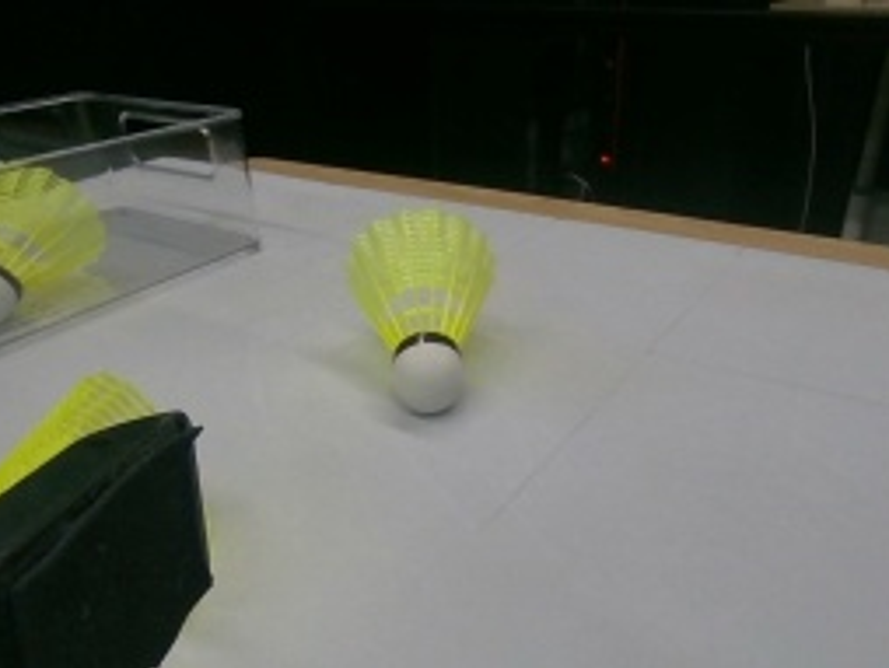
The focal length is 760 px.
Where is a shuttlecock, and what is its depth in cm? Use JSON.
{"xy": [425, 253], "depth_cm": 30.1}
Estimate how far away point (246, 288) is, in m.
0.40
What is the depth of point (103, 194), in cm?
35.6
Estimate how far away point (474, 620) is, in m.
0.20
